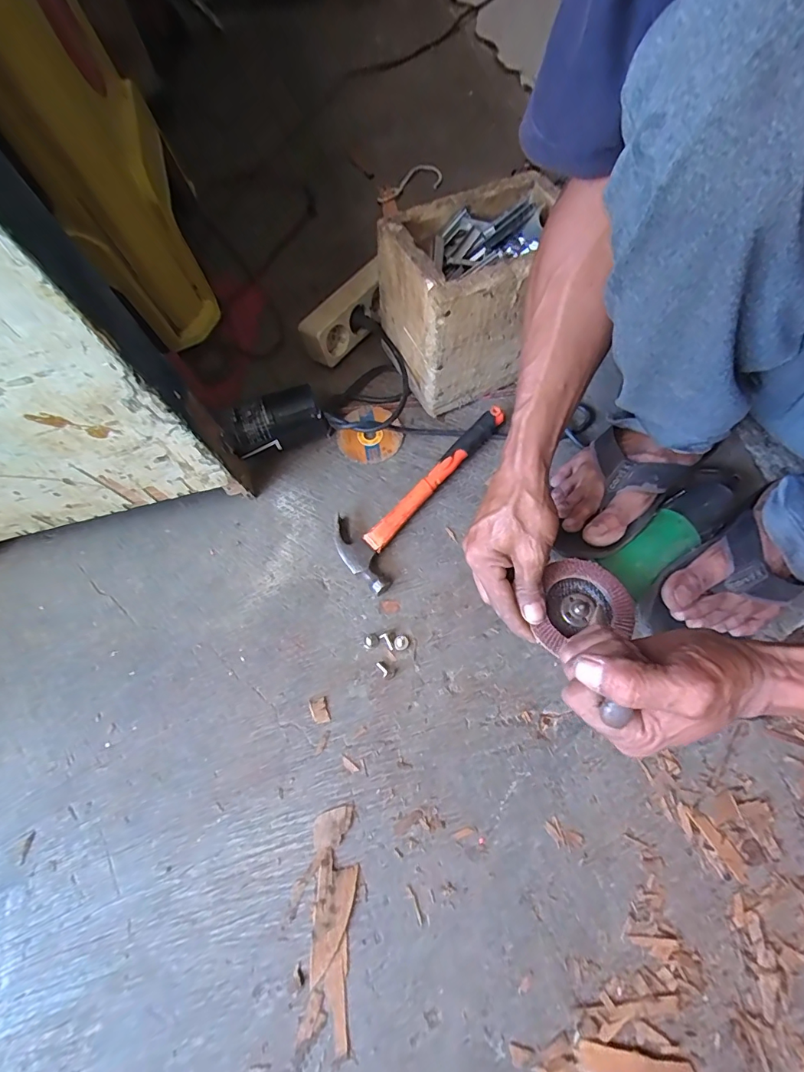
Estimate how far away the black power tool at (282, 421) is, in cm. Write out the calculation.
Edges: (226, 442), (321, 410)
Real size across the view ≈ 12.2 cm
Size in pixels = √((321 - 226)² + (442 - 410)²) = 100 px
Focal length ≈ 450 px
Depth = focal length · real size / size in pixels = 450 · 12.2 / 100 = 54.9 cm
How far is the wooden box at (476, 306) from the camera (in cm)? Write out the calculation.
Edges: (467, 191), (467, 405)
Real size across the view ≈ 25.3 cm
Size in pixels = 405 - 191 = 214 px
Depth = focal length · real size / size in pixels = 450 · 25.3 / 214 = 53.2 cm
